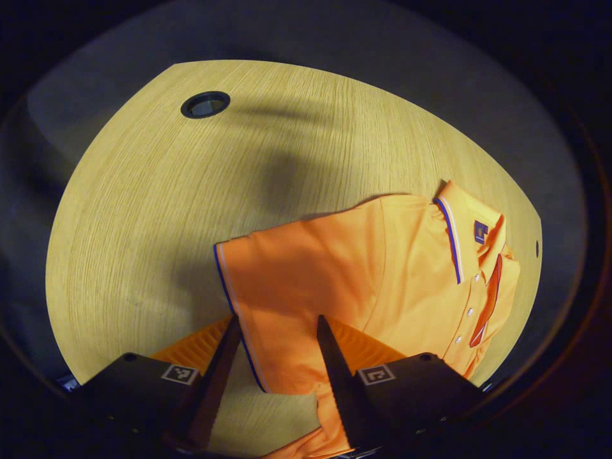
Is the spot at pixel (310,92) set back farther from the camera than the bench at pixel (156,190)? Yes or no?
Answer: yes
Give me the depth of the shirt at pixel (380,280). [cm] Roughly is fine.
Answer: Close to 16 cm.
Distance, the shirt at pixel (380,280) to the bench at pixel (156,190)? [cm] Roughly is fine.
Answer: They're about 22 cm apart.
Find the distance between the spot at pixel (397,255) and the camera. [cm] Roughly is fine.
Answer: Looks like 17 cm.
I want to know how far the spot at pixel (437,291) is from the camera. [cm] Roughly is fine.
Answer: Close to 17 cm.
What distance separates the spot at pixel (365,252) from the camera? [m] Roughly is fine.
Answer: I'd say 0.16 m.
